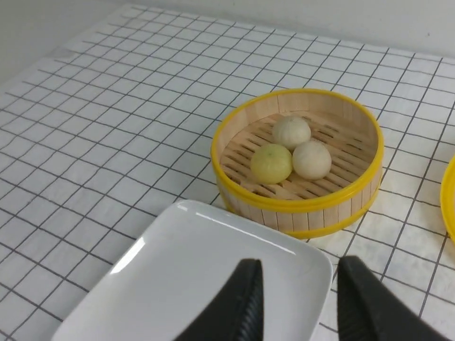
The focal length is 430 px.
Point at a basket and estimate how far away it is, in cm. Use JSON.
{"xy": [307, 209], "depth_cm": 48.5}
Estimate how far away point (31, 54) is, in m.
0.91
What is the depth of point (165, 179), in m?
0.62
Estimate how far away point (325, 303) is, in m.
0.47
